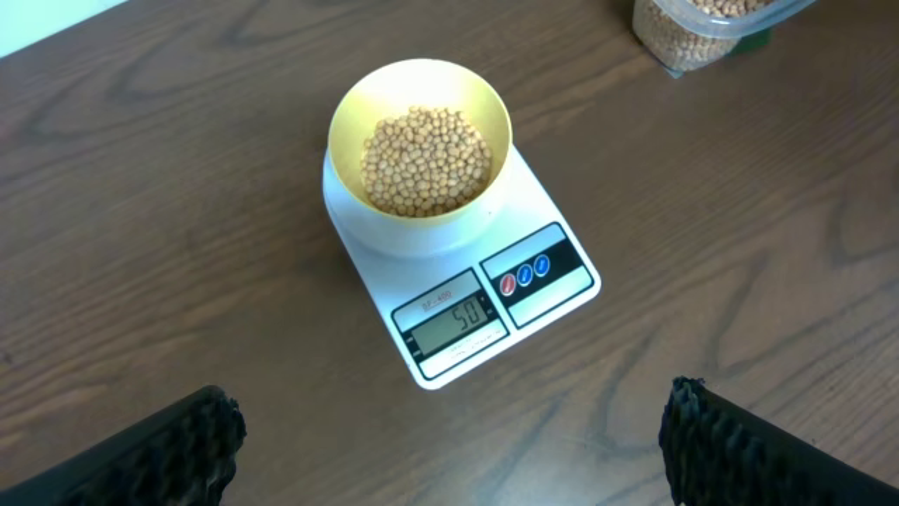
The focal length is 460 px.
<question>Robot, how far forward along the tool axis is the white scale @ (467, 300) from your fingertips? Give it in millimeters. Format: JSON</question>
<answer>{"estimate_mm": 208}</answer>
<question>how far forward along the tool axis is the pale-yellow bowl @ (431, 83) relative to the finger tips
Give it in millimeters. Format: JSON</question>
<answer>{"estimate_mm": 277}</answer>
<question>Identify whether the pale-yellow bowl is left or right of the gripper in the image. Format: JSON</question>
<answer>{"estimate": "left"}</answer>
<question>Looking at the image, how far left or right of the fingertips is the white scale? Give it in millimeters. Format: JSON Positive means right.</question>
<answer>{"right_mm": 10}</answer>
